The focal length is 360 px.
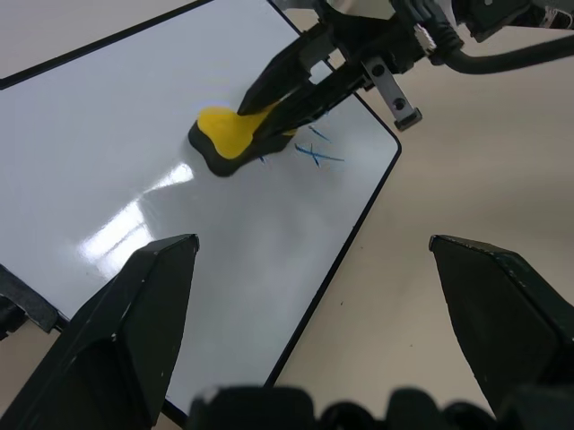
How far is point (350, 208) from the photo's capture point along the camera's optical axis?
26.8cm

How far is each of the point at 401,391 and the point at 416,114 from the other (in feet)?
0.44

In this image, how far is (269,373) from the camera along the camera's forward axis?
0.20 m

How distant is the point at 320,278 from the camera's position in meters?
0.24

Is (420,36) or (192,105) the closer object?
(420,36)

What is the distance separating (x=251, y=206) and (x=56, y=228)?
0.344 ft

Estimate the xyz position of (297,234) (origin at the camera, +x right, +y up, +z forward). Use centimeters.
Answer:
(0.7, -1.2, 23.5)

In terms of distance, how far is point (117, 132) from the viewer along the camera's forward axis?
0.19 metres

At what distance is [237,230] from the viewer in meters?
0.21

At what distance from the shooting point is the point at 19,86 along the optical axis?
172 mm

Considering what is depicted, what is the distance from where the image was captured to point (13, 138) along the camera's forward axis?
165 millimetres

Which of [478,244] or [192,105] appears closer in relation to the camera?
[478,244]

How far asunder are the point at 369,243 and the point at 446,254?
0.590ft

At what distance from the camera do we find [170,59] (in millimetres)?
224

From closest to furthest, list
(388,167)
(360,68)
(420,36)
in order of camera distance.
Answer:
(420,36) → (360,68) → (388,167)

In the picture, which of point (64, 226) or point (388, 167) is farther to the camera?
point (388, 167)

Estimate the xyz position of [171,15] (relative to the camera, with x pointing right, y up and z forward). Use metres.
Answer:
(-0.076, 0.134, 0.233)

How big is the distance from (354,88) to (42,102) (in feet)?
0.52

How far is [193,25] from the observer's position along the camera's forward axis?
0.24 m

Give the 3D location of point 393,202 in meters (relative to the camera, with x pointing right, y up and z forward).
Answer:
(0.091, 0.012, 0.301)

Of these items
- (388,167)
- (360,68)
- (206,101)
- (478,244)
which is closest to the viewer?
(478,244)

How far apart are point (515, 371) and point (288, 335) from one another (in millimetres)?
156

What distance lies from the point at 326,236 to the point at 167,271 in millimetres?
178
